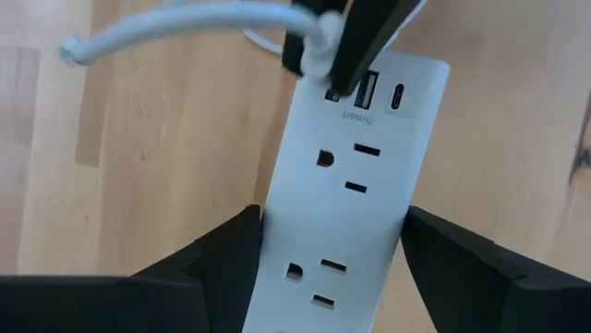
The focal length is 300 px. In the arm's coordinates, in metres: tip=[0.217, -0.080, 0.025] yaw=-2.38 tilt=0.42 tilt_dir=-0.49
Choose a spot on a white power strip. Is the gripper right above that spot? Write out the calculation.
White power strip: pixel (337, 200)
Going straight down, the gripper lands at: (326, 222)
Error right in the image: about 0.004 m
Error up in the image: about 0.009 m
Image right, in the arm's axes = (cos(yaw), sin(yaw)) = (cos(-2.38), sin(-2.38)) = (-0.724, -0.690)
Image up, in the arm's axes = (-sin(yaw), cos(yaw)) = (0.690, -0.724)
Move = error right * image right + error up * image up = 0.004 * (-0.724, -0.690) + 0.009 * (0.690, -0.724) = (0.003, -0.009) m
Goal = tip + move = (0.217, -0.080) + (0.003, -0.009) = (0.220, -0.089) m
Length of the move = sqrt(0.003^2 + (-0.009)^2) = 0.009 m
Lined up (within 0.02 m)? 0.009 < 0.02, so yes
